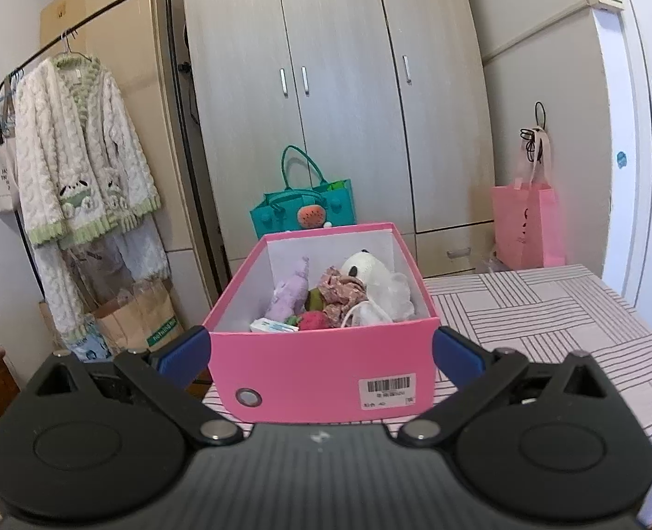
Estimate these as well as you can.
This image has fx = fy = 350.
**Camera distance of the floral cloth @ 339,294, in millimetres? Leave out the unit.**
420

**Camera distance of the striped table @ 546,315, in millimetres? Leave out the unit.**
412

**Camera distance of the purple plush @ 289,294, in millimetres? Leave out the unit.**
462

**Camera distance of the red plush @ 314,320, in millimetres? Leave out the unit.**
416

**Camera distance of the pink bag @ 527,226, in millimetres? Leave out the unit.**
875

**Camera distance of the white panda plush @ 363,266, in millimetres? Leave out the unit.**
481

